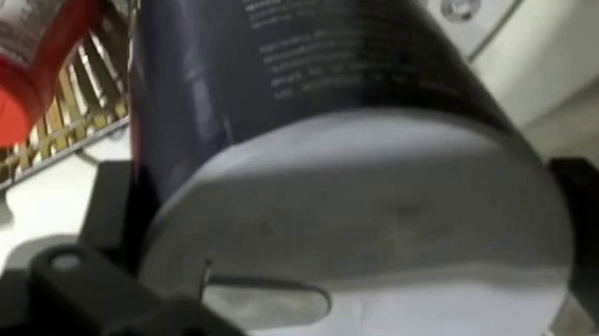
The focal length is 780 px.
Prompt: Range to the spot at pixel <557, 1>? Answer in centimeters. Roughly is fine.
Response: 43 cm

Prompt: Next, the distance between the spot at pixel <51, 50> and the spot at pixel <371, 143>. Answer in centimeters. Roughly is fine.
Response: 36 cm

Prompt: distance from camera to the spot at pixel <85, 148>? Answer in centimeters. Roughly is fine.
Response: 54 cm

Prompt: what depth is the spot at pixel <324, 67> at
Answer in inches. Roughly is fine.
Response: 5 in

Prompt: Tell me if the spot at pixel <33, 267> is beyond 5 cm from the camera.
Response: yes

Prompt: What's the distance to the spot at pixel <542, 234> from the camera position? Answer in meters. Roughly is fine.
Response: 0.14 m

